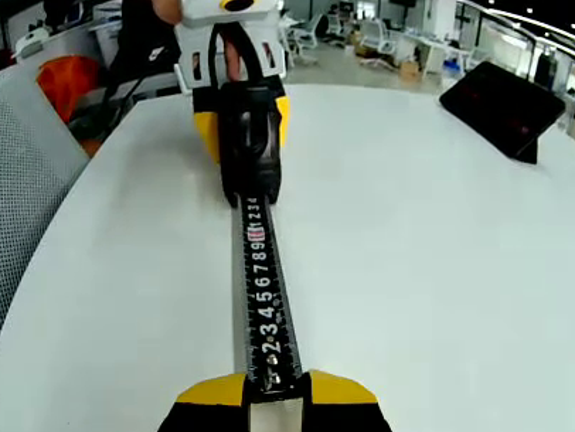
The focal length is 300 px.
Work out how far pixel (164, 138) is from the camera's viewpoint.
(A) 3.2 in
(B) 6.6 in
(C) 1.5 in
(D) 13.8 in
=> D
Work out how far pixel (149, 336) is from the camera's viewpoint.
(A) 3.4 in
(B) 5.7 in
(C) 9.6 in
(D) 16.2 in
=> B
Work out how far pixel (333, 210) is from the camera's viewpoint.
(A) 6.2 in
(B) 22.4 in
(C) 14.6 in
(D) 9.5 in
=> D
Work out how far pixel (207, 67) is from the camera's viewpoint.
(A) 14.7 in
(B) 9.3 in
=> B
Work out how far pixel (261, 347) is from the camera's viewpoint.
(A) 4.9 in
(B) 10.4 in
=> A
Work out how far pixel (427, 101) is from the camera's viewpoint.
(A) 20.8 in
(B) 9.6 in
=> A
